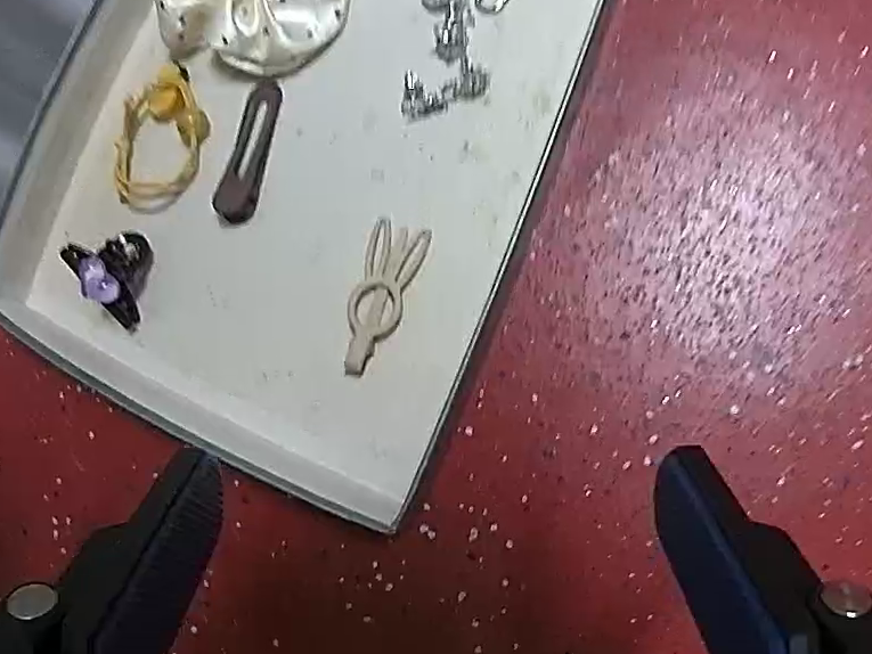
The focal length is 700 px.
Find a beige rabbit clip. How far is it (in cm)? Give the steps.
Pixel: (394, 258)
Edges: (355, 375), (404, 228)
Apparent span = sqrt((404 - 355)^2 + (375 - 228)^2) = 155 px
Actual span: about 5.5 cm
Depth = focal length * actual span / apparent span = 700 * 5.5 / 155 = 24.8 cm
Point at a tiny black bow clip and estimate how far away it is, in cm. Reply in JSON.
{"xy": [109, 274], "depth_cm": 25.2}
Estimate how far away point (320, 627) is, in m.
0.237
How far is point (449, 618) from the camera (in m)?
0.229
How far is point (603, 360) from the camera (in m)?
0.234
